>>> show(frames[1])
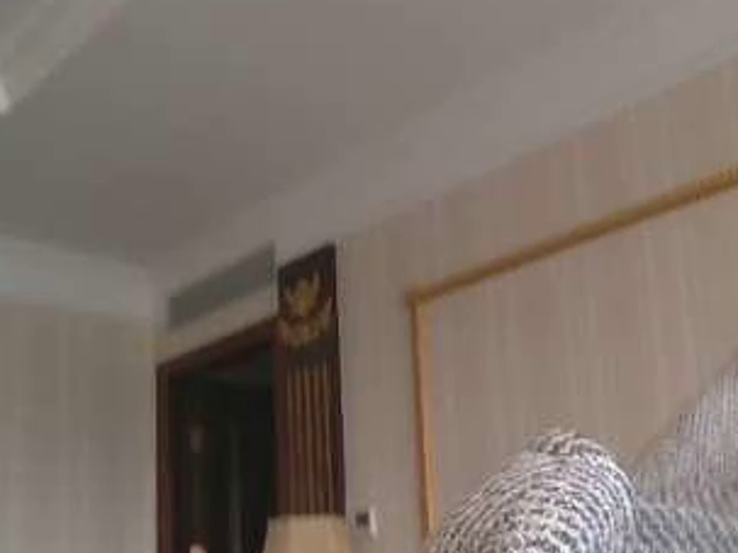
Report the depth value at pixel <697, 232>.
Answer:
2.27 meters
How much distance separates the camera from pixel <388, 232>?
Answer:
3.15 meters
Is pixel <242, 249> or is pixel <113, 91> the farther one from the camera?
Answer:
pixel <242, 249>
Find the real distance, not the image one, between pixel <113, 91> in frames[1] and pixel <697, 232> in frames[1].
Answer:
1.66 meters
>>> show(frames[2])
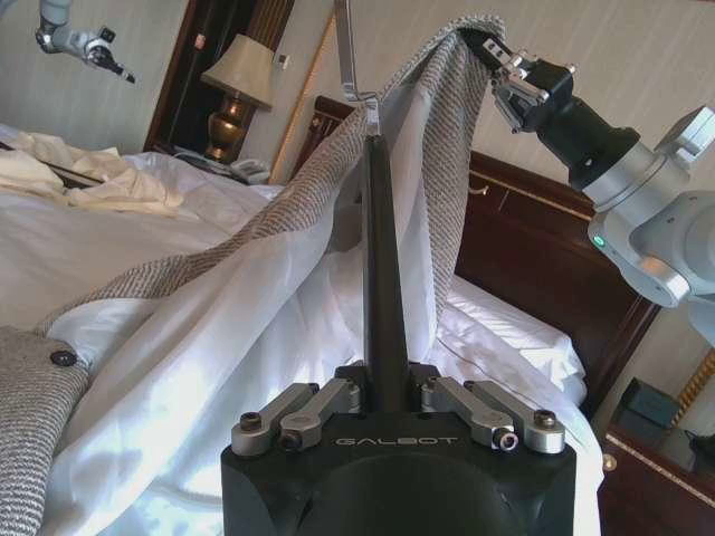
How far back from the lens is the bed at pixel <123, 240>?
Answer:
0.92 meters
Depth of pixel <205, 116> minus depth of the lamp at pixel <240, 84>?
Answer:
1.24 meters
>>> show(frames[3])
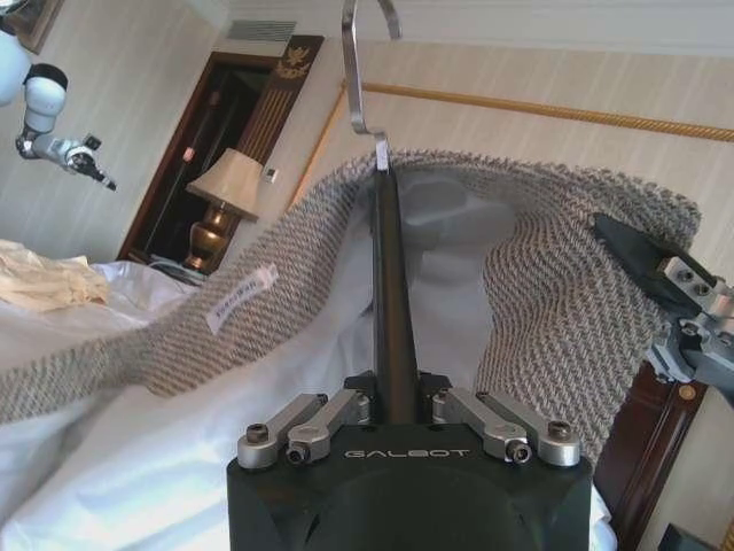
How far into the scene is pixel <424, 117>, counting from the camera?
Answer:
2.34 meters
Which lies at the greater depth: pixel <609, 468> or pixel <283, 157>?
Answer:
pixel <283, 157>
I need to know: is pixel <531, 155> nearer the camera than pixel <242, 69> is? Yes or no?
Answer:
yes
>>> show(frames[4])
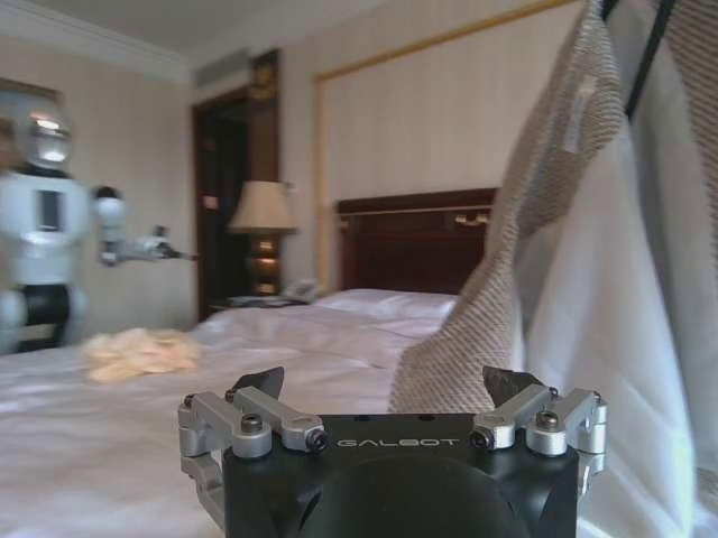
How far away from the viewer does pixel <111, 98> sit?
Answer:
3.31 meters
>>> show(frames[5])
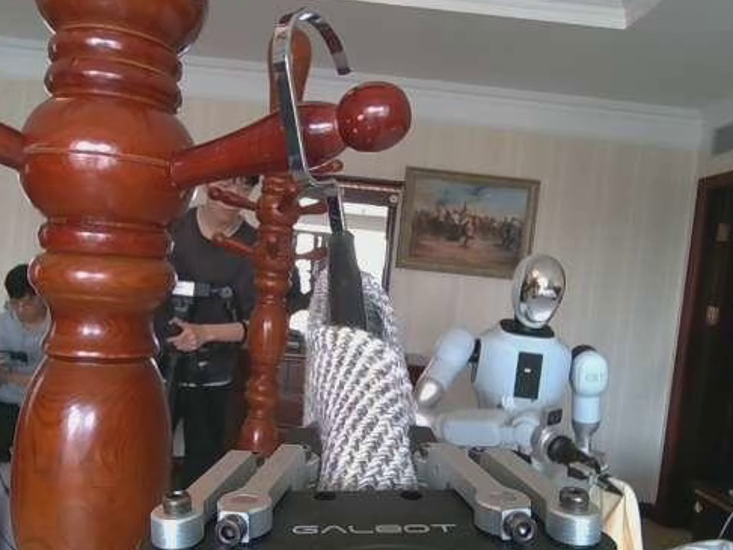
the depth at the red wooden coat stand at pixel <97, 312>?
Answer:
0.28 meters
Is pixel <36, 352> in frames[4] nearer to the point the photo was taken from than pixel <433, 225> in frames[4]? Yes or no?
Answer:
yes
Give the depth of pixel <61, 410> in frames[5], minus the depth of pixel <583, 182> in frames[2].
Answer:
-0.13 meters
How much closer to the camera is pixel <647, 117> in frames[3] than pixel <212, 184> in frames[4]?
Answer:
2.04 meters
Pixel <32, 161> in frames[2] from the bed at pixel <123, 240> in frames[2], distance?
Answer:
0.31 meters
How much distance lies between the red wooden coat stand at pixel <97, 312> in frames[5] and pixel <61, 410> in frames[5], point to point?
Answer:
0.05 meters
